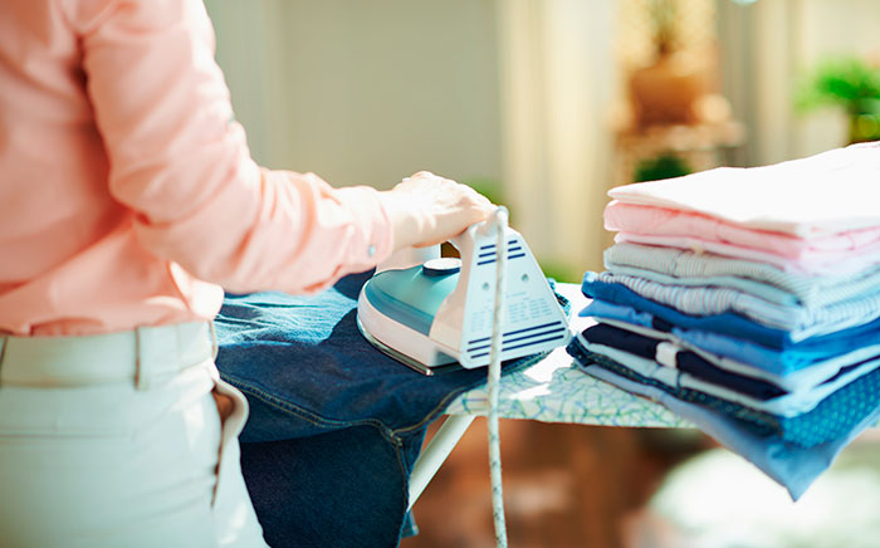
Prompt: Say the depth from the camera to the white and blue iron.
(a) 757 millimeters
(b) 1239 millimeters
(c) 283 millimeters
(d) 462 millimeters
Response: (b)

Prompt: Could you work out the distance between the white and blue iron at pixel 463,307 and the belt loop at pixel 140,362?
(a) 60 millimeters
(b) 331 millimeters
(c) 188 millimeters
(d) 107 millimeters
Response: (b)

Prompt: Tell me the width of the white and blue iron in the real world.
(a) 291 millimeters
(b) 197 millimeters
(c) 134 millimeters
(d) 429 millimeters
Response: (c)

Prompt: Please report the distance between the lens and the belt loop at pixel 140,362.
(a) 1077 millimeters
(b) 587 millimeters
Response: (a)

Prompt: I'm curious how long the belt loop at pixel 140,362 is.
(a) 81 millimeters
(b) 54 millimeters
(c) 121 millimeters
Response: (b)

